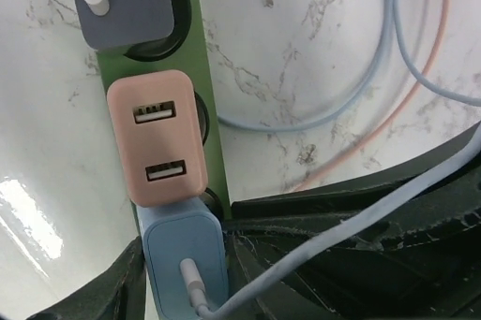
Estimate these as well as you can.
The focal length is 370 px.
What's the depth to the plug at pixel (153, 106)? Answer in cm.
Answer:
It's about 11.9 centimetres away.
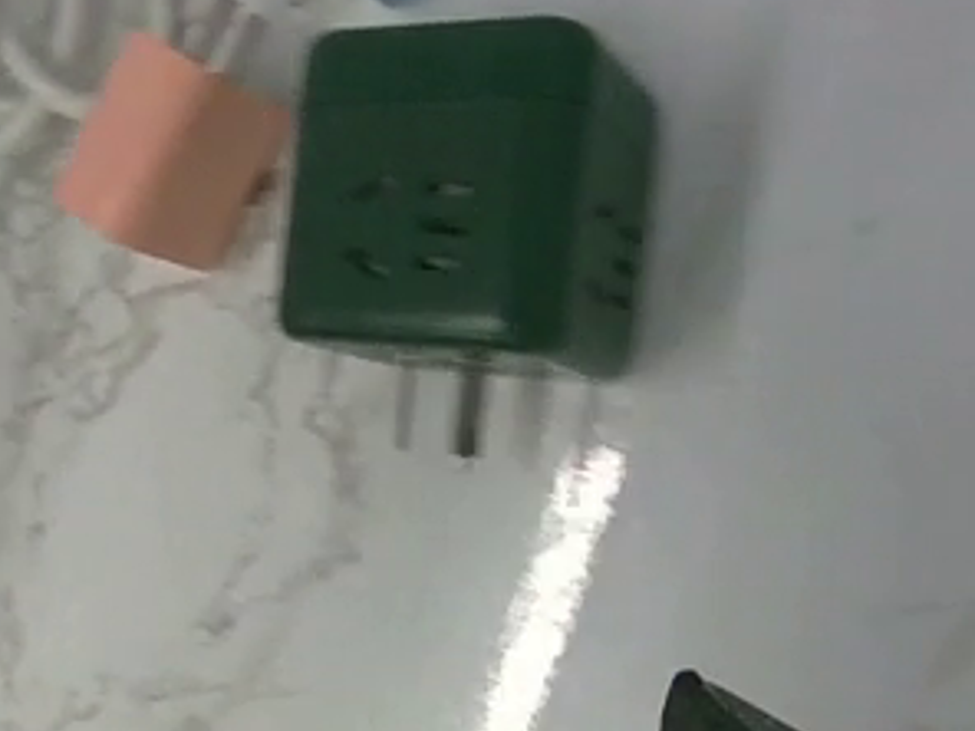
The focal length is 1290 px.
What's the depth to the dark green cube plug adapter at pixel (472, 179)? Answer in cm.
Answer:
It's about 21.9 centimetres away.
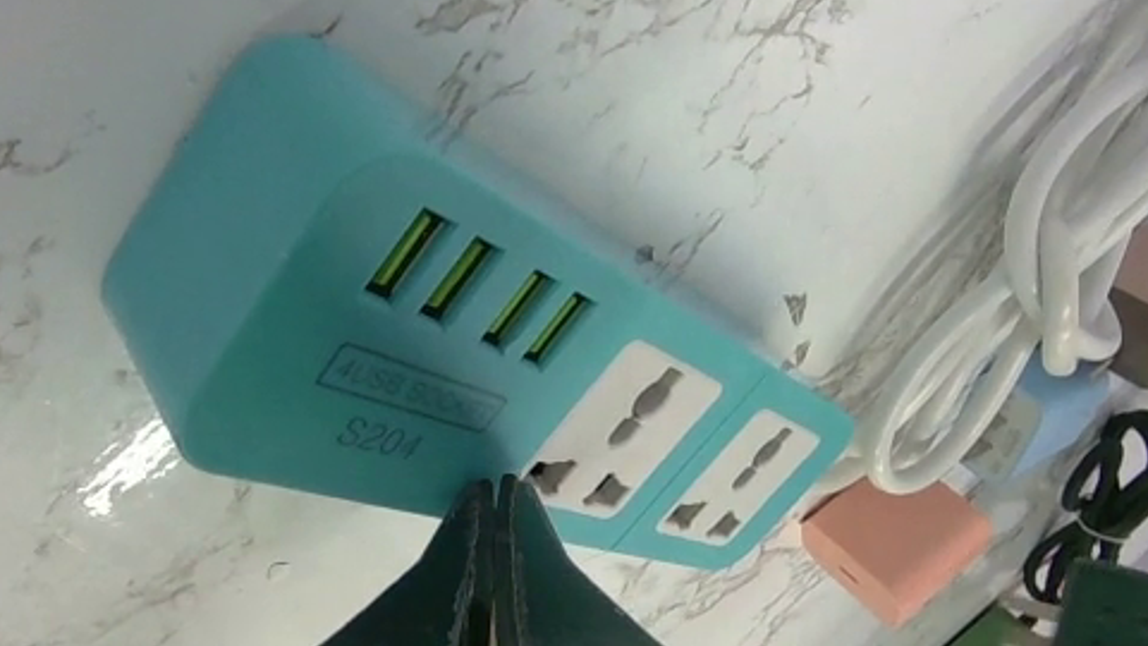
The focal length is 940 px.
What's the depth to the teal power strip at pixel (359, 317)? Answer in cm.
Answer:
It's about 11.4 centimetres away.
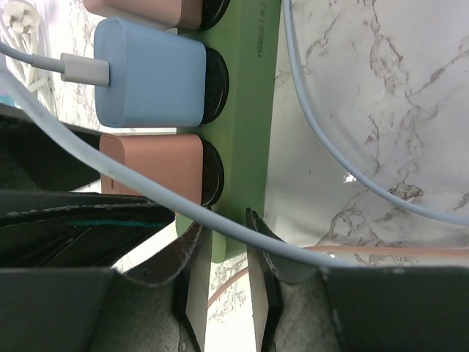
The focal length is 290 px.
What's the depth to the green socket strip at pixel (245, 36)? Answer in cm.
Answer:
It's about 12.7 centimetres away.
